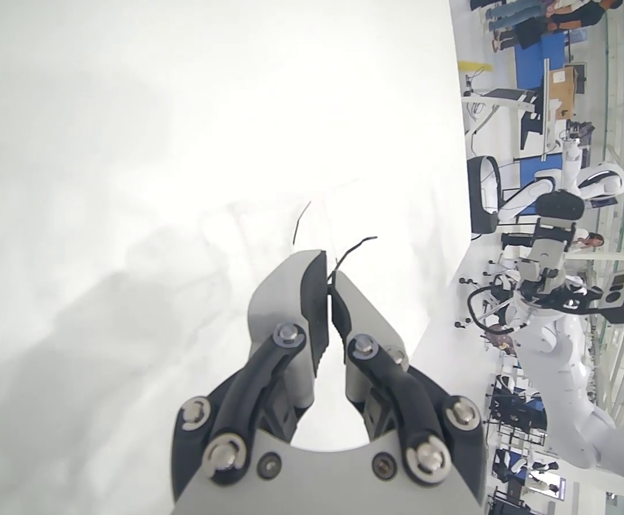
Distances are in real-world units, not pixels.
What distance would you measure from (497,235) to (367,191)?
4759 mm

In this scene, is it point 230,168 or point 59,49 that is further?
point 230,168

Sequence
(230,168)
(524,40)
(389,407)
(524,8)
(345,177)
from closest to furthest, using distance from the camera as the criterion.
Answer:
1. (389,407)
2. (230,168)
3. (345,177)
4. (524,8)
5. (524,40)

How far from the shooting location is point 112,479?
13.2 centimetres

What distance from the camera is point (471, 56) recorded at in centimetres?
284.7

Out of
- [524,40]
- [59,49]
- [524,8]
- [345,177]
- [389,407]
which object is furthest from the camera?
[524,40]

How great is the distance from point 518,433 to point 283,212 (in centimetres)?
641.5

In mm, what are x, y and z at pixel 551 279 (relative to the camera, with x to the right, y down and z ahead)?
(334, 30, 351)

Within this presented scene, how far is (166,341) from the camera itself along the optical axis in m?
0.15

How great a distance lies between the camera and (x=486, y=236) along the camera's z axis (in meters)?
3.55

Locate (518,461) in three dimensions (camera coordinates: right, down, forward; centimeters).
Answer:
(374.0, 371.2, 430.5)

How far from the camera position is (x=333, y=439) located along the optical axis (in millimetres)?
269

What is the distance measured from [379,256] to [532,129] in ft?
7.19

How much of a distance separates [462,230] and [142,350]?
24.54 inches

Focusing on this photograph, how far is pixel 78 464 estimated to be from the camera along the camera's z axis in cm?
12.2

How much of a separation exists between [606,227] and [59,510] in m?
7.13

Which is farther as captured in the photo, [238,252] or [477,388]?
[477,388]

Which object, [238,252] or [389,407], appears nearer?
[389,407]

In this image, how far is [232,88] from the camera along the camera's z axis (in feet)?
0.58

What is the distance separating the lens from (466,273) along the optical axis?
2.92 metres

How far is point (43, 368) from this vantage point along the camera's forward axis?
11.5 centimetres

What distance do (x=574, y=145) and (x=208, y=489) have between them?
2573mm

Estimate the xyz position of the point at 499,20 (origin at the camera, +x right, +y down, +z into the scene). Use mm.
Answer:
(2324, -2989, 3186)
